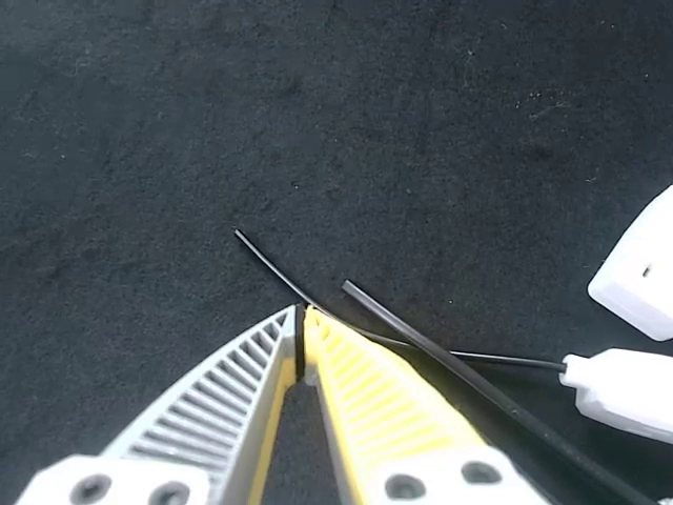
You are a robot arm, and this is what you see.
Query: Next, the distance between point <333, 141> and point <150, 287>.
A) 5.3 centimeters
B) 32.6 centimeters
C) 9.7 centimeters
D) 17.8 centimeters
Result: C
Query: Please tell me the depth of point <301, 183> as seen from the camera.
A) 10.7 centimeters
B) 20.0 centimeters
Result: B
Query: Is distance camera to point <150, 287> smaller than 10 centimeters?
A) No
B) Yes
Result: A
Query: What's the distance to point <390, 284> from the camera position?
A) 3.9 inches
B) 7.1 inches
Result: B
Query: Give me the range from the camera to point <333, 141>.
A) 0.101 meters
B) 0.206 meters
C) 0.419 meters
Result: B
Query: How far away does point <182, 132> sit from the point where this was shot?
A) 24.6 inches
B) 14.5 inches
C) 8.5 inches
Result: C
